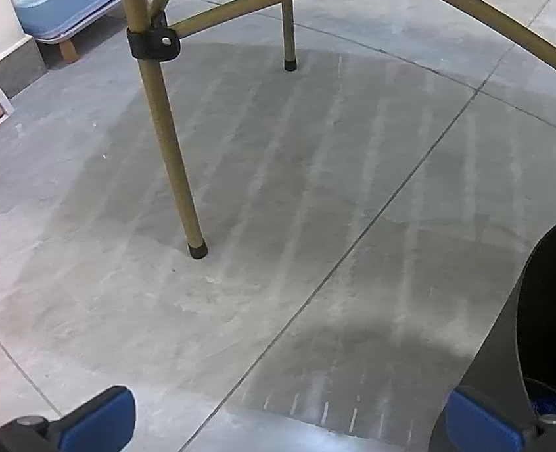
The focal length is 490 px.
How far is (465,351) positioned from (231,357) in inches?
10.40

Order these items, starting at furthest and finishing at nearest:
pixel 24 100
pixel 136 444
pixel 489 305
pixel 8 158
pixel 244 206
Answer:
pixel 24 100 → pixel 8 158 → pixel 244 206 → pixel 489 305 → pixel 136 444

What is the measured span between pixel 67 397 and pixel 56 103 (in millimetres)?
600

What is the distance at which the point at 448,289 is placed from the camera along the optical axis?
0.563m

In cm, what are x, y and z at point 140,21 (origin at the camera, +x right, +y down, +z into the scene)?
(-11.2, -16.9, 36.7)

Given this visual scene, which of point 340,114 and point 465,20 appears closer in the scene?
point 340,114

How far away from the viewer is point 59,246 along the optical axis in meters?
0.650

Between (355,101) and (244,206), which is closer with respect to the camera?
(244,206)

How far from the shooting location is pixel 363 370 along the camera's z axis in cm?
50.8

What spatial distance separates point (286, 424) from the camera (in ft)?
1.568

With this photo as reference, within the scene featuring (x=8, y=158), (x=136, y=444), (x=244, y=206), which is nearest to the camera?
(x=136, y=444)

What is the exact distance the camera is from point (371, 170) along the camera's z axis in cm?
69.2

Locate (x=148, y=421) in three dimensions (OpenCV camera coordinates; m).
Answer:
(-0.141, 0.208, 0.488)

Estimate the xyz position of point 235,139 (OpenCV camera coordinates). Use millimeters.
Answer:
(-66, -134, 752)

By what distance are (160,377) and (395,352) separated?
0.870 ft

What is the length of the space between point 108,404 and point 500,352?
0.715 feet

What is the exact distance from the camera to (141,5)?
35.9cm

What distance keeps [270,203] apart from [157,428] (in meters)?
0.328

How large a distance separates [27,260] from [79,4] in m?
0.608

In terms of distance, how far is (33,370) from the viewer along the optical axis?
0.533m

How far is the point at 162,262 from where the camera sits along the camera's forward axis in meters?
0.618

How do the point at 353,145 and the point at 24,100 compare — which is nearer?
the point at 353,145

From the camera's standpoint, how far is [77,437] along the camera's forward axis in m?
0.099
